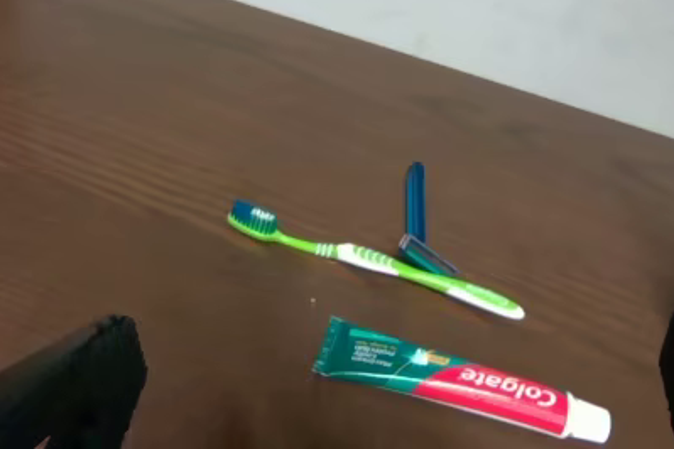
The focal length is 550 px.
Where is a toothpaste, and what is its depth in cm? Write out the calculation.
Location: (364, 357)
Opposite edges: (459, 407), (473, 363)
Size in pixels = √((473 − 459)² + (407 − 363)²) = 46 px
Actual size ≈ 2.1 cm
Depth = focal length × actual size / size in pixels = 550 × 2.1 / 46 = 25.1 cm
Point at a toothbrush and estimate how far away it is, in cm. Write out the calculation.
Location: (252, 220)
Opposite edges: (231, 212), (521, 318)
Size in pixels = √((521 − 231)² + (318 − 212)²) = 309 px
Actual size ≈ 18.4 cm
Depth = focal length × actual size / size in pixels = 550 × 18.4 / 309 = 32.8 cm
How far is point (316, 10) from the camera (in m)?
0.613
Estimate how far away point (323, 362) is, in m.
0.265
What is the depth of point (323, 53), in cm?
56.5
